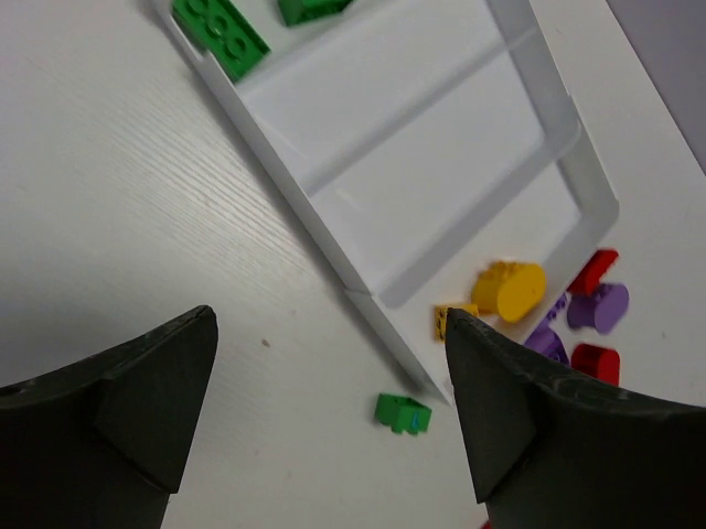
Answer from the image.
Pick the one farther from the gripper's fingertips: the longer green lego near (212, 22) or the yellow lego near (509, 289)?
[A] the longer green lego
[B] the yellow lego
[B]
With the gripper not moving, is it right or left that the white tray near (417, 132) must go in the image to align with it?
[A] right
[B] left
[B]
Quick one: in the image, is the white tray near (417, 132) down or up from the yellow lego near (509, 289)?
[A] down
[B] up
[B]
